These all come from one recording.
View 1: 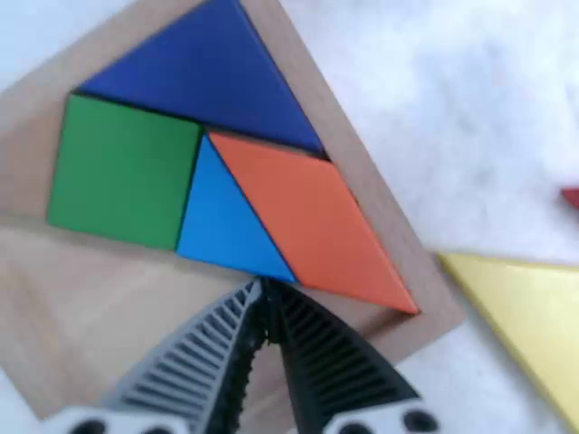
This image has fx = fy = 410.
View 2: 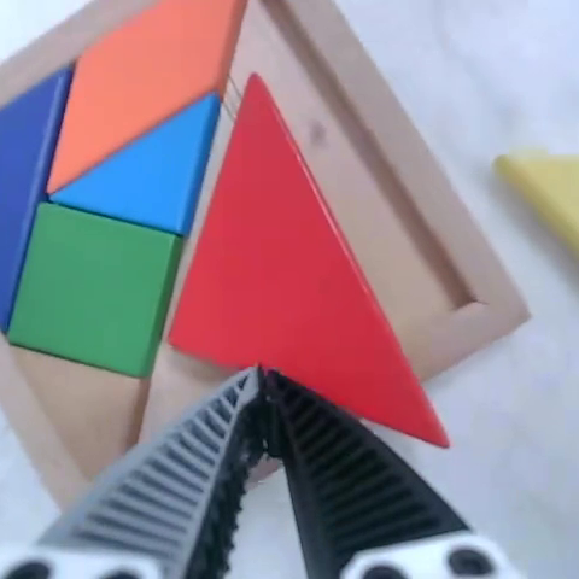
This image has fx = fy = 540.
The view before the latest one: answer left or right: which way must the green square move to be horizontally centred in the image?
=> right
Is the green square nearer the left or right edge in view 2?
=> left
